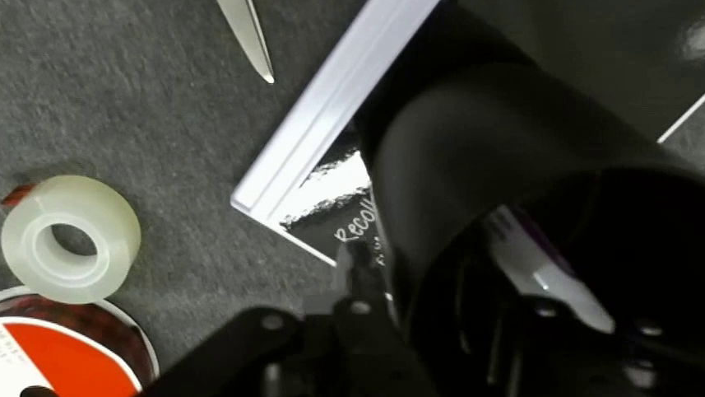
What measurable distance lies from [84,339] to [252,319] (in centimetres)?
17.7

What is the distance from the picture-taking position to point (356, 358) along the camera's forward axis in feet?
0.331

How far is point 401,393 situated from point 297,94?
171mm

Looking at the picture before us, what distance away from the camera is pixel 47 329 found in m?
0.255

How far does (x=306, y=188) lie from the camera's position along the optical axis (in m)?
0.255

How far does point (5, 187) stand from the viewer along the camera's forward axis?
0.255 meters

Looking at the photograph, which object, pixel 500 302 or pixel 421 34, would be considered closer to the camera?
pixel 500 302

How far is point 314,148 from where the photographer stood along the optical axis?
0.245 m

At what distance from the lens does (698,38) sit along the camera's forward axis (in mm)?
233

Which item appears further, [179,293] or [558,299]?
[179,293]

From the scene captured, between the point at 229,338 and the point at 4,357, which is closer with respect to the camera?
the point at 229,338

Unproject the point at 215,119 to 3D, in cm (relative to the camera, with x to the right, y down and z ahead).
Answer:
(-5.6, -3.3, 24.7)

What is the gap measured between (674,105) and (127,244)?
228 mm

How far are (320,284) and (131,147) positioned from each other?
10.4cm

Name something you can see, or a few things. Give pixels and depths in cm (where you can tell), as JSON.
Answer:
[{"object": "ribbon spool", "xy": [34, 392], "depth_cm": 27.4}, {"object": "tape roll", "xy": [70, 240], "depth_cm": 25.6}, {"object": "mug", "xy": [485, 137]}]

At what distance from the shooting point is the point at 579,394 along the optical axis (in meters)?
0.094

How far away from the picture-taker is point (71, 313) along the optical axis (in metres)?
0.267

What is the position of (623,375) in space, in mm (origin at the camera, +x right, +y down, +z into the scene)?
(44, 29, 100)
